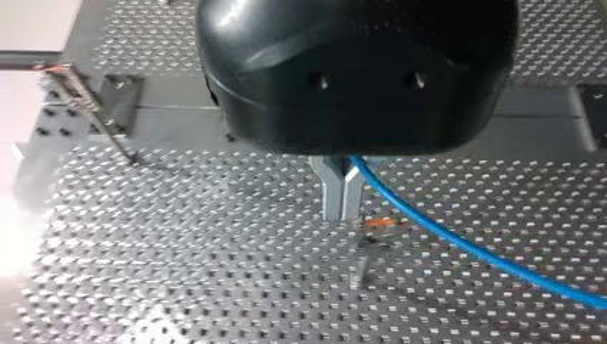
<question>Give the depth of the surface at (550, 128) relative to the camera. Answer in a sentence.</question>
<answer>The z-distance from the camera to the surface at (550, 128) is 0.547 m.</answer>
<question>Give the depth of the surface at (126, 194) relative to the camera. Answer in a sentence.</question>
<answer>The z-distance from the camera to the surface at (126, 194) is 0.517 m.</answer>
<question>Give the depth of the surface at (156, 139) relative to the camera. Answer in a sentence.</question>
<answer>The z-distance from the camera to the surface at (156, 139) is 0.551 m.</answer>
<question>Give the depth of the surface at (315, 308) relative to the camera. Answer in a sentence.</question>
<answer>The z-distance from the camera to the surface at (315, 308) is 0.450 m.</answer>
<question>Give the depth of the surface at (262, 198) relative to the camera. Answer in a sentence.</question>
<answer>The z-distance from the camera to the surface at (262, 198) is 0.510 m.</answer>
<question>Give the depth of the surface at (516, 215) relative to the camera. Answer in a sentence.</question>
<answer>The z-distance from the camera to the surface at (516, 215) is 0.493 m.</answer>
